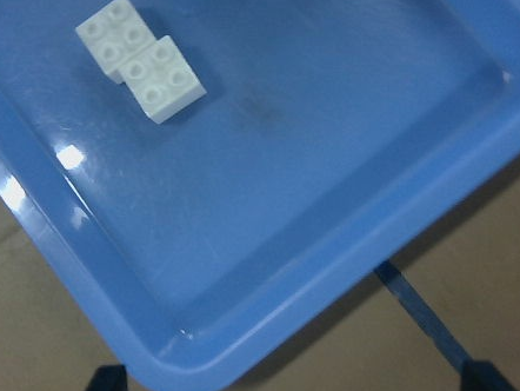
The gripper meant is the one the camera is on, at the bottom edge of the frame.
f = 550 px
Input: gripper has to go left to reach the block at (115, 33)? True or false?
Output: true
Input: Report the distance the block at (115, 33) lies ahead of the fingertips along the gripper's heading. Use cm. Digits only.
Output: 14.1
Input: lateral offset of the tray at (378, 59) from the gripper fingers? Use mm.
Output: right by 55
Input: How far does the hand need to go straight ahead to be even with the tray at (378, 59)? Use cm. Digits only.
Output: 14.3
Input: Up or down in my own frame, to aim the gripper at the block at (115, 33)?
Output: up
